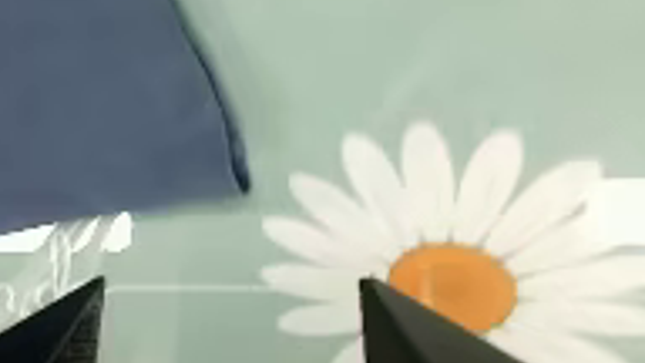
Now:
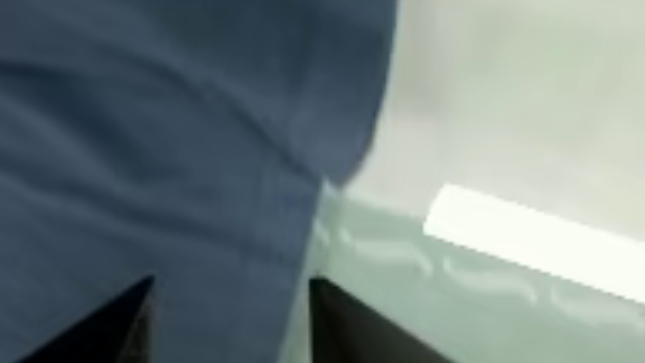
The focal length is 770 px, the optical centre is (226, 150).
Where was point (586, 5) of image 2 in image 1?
out of view
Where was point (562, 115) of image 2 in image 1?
out of view
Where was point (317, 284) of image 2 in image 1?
on the gripper
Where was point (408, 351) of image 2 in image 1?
on the gripper
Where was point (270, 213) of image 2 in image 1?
out of view
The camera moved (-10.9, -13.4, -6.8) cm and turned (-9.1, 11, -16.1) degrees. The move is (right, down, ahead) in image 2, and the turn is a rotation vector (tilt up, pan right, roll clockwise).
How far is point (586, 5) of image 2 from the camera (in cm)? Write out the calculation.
In image 1: out of view, so can't triangulate
Depth by eye ≈ 20.3 cm
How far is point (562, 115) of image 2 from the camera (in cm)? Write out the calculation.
In image 1: out of view, so can't triangulate
Depth by eye ≈ 22.3 cm
